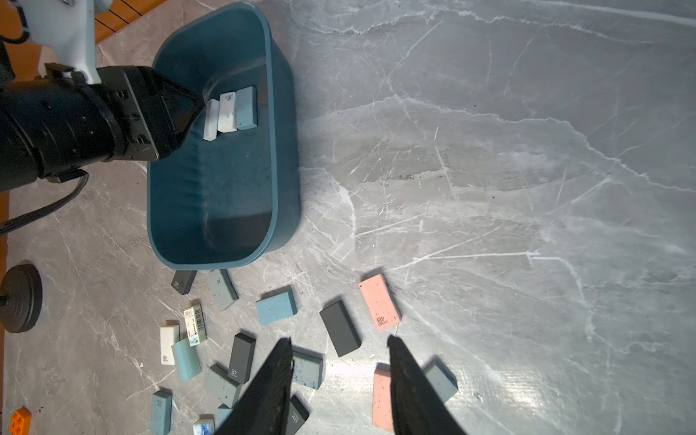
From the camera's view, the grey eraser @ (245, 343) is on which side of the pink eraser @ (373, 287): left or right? left
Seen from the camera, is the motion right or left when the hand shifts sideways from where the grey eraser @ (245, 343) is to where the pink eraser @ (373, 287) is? right
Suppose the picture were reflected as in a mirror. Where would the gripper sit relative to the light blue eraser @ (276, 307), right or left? left
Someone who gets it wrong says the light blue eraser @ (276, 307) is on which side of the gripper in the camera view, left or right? right
